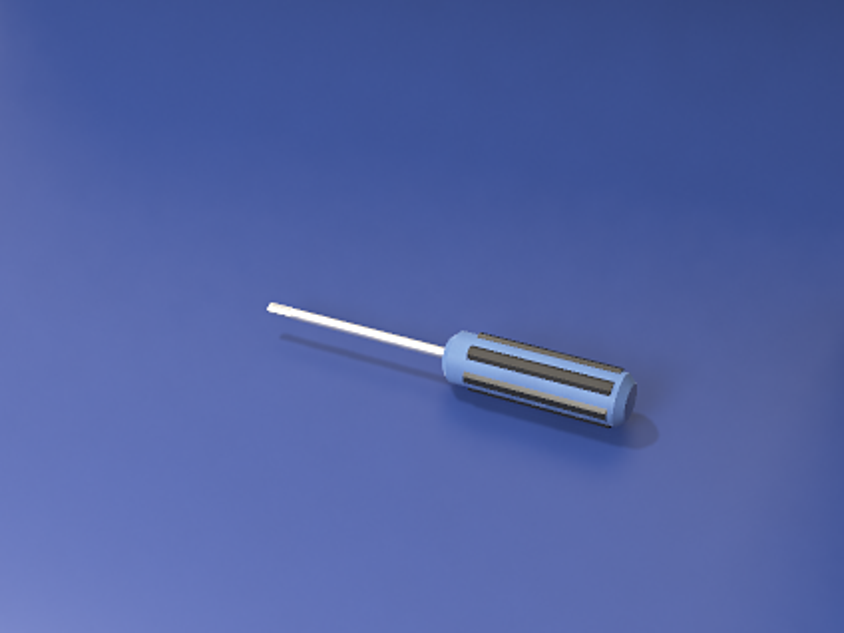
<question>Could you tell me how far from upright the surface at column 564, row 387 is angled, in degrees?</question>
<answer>23</answer>
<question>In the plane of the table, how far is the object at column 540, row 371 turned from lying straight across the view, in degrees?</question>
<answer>26</answer>
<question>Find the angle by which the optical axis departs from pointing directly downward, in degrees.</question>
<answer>59</answer>
